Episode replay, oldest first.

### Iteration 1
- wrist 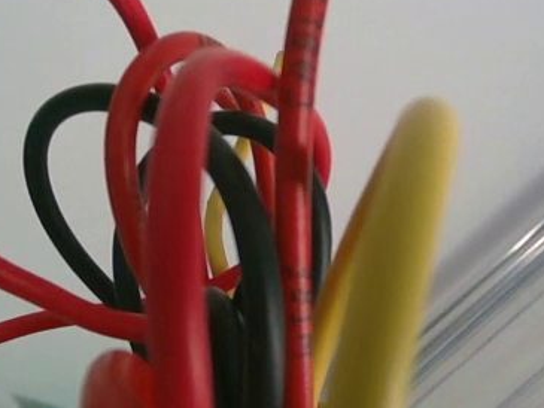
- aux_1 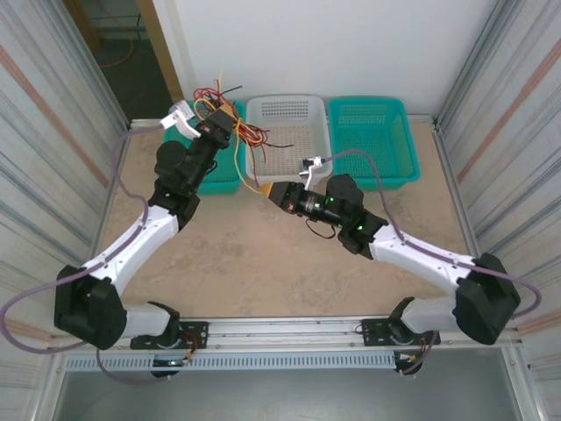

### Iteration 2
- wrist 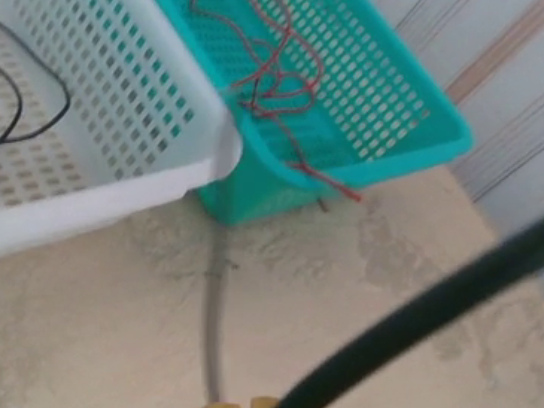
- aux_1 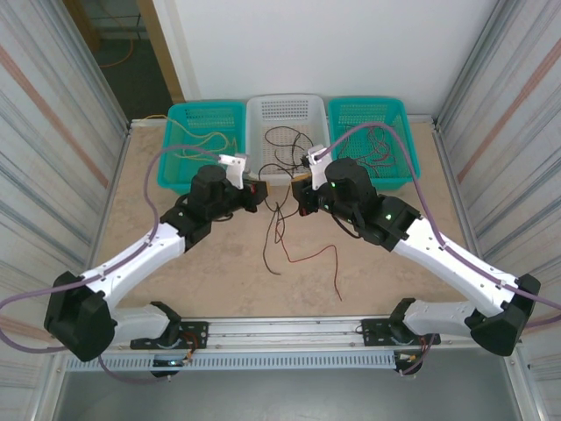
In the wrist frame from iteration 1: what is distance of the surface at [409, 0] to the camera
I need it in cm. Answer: 60.0
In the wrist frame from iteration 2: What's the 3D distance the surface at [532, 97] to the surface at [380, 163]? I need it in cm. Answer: 36.9
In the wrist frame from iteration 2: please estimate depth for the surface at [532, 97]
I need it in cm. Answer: 68.5
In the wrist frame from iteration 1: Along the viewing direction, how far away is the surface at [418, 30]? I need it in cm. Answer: 62.5
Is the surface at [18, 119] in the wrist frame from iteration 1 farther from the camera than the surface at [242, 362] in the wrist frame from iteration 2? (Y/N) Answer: Y
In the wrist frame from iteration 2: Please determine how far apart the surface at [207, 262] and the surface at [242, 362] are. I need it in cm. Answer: 7.5
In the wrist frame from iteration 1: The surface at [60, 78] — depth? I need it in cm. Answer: 47.5
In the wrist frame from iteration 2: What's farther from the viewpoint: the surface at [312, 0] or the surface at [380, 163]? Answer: surface at [312, 0]
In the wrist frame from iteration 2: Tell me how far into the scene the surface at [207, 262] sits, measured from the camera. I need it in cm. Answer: 41.3
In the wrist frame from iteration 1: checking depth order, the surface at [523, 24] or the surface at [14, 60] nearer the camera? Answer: surface at [14, 60]
